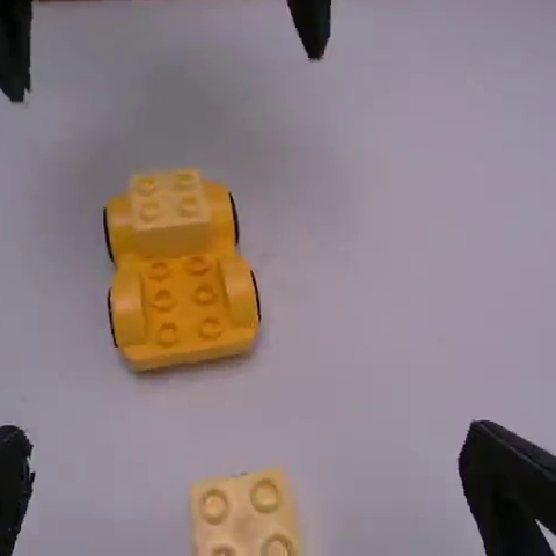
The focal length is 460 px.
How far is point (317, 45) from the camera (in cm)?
14.5
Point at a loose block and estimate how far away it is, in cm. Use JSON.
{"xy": [246, 514], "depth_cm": 13.7}
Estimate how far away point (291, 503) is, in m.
0.140
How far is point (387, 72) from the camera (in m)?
0.346
